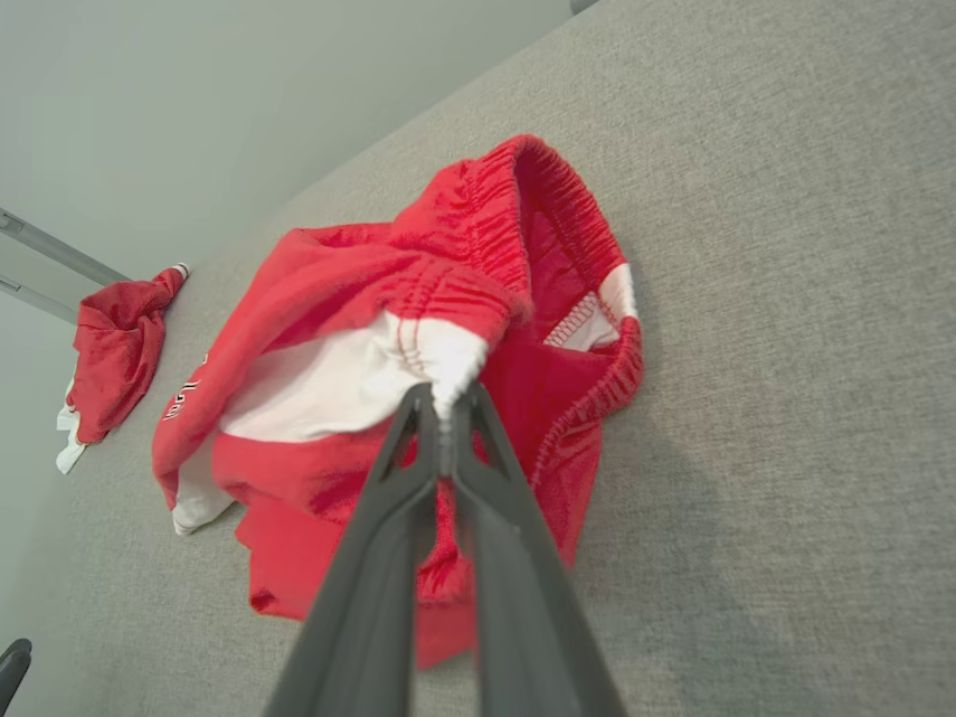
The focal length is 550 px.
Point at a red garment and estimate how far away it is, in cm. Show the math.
Position in the image: (120, 312)
Opposite edges: (83, 442), (136, 281)
Size in pixels = sqrt((136 - 83)^2 + (442 - 281)^2) = 169 px
Physical size: about 15.7 cm
Distance = focal length * physical size / size in pixels = 550 * 15.7 / 169 = 51.1 cm
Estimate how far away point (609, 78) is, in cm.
27.5
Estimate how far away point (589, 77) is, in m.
0.286
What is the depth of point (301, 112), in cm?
75.6
